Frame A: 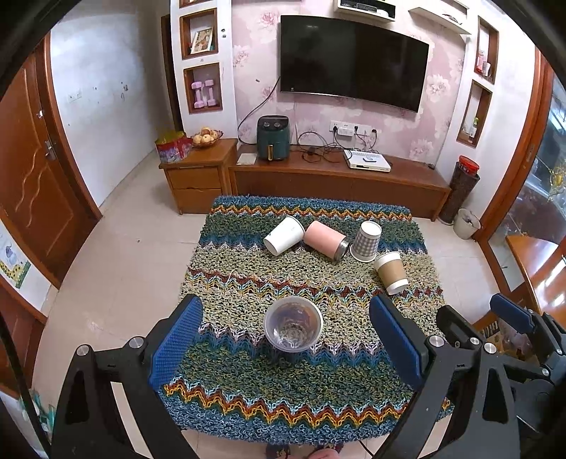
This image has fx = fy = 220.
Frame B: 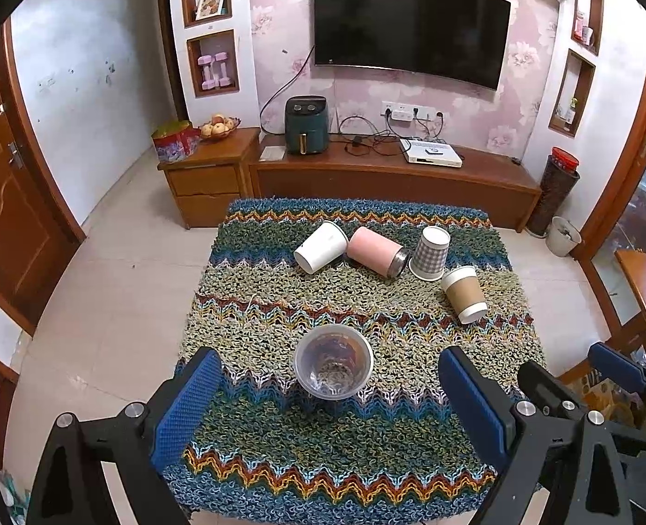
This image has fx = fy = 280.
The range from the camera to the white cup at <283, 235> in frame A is 20.2 in.
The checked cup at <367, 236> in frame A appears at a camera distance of 18.9 in.
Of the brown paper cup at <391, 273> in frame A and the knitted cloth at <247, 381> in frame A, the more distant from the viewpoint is the brown paper cup.
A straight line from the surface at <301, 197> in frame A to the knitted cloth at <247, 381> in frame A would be 53.2 in long.
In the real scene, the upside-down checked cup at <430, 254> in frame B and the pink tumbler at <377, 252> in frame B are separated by 3.8 in, point to point.
